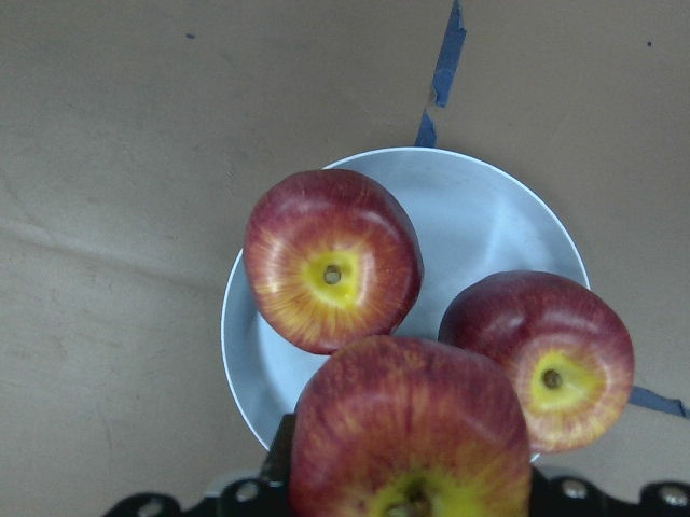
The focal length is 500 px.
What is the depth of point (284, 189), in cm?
19.5
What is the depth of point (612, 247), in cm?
25.7
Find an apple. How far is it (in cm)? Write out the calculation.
Position in the image: (411, 428)
Opposite edges: (295, 425), (525, 425)
Span in the image = 525 - 295 = 230 px
Physical span: about 5.4 cm
Distance = focal length * physical span / span in the image = 500 * 5.4 / 230 = 11.7 cm
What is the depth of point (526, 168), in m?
0.253
